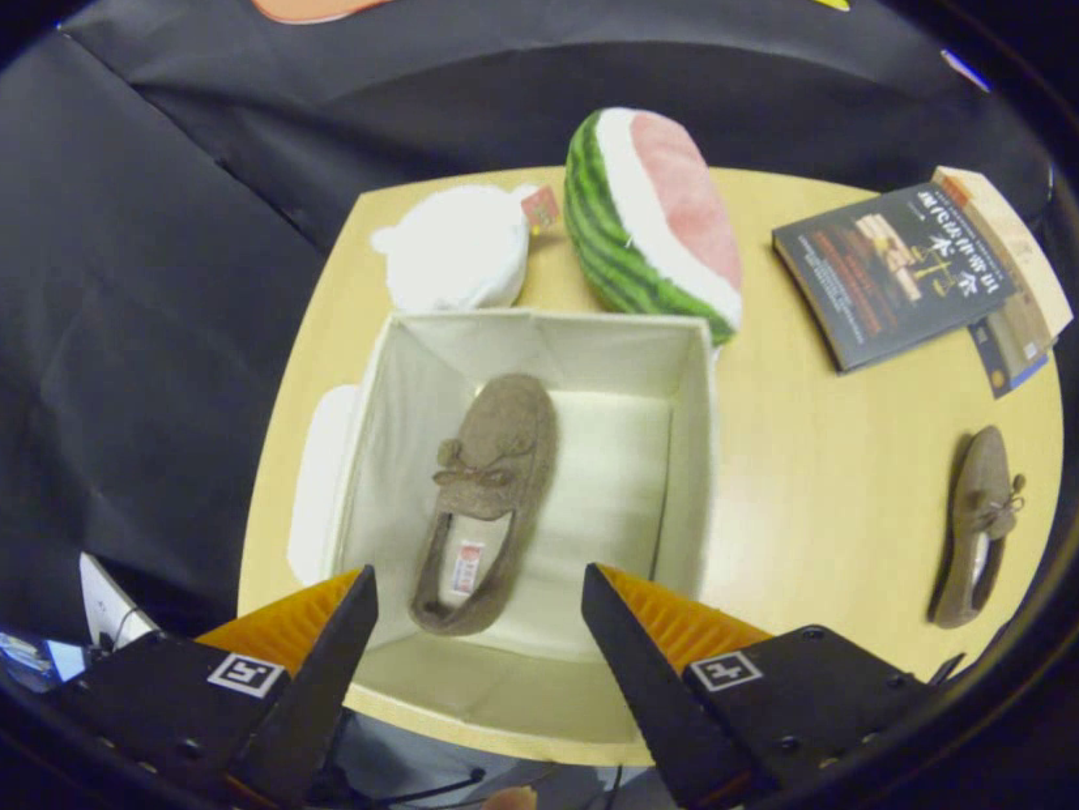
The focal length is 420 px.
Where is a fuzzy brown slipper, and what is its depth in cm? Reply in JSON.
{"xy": [499, 455], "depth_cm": 31.0}
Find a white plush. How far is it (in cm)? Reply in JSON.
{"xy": [453, 248], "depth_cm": 35.9}
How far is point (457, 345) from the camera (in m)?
0.30
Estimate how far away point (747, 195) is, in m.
0.40
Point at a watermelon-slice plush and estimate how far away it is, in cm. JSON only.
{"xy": [651, 233], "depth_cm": 27.8}
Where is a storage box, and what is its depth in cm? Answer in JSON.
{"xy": [516, 680], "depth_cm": 22.8}
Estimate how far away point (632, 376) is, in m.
0.31
